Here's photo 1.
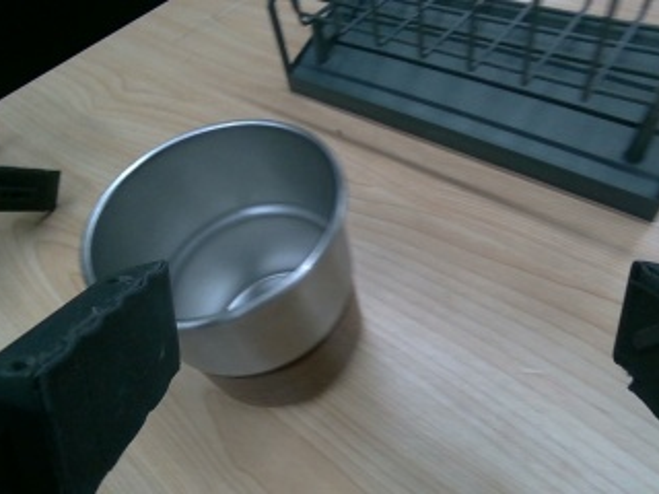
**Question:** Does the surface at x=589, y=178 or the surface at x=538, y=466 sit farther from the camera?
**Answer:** The surface at x=589, y=178

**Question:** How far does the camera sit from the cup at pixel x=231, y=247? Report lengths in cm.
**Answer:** 18.8cm

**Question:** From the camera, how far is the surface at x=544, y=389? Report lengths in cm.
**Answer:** 16.2cm

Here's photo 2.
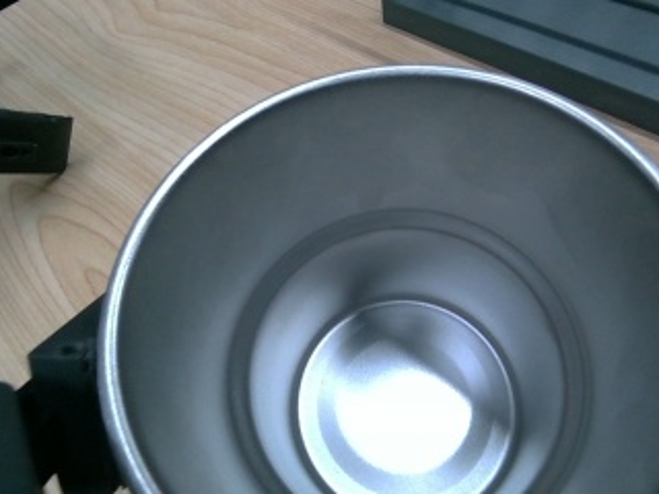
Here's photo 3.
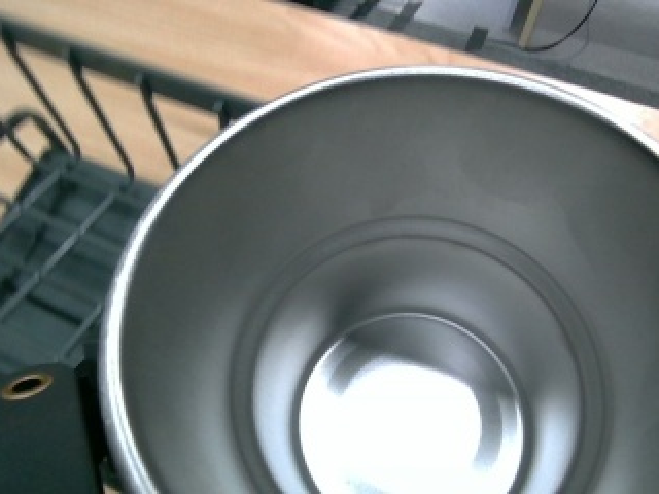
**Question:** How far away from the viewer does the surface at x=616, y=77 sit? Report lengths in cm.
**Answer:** 131.8cm

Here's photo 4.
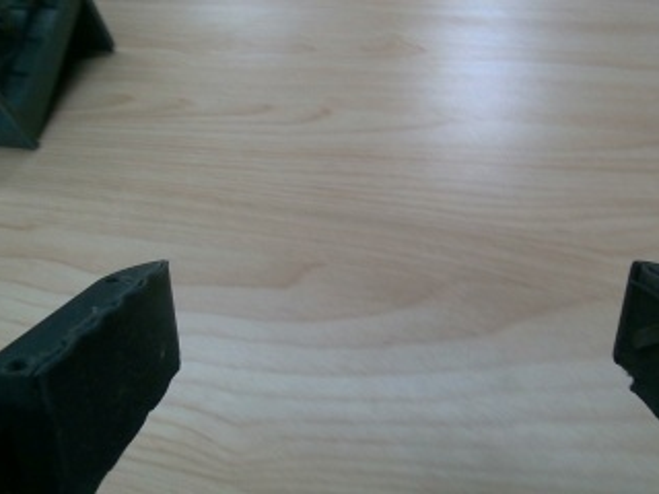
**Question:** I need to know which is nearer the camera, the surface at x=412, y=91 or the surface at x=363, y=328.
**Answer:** The surface at x=363, y=328

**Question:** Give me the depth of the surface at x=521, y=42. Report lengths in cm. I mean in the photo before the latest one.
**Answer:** 140.4cm

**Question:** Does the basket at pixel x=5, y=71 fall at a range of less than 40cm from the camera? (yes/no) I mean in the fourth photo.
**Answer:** Yes

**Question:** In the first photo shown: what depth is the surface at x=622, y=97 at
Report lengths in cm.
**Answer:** 21.1cm

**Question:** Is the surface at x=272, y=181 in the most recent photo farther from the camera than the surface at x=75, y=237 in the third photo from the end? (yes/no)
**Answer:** Yes

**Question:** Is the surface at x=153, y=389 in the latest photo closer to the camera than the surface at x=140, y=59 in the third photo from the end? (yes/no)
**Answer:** Yes

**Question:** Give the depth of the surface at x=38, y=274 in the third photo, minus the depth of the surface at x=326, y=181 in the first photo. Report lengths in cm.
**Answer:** 2.9cm

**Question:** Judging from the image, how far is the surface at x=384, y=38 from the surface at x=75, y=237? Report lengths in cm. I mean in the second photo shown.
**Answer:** 16.3cm

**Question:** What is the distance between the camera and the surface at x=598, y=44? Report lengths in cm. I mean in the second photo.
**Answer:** 16.6cm

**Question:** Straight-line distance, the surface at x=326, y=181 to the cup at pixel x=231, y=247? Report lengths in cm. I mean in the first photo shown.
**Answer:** 6.1cm

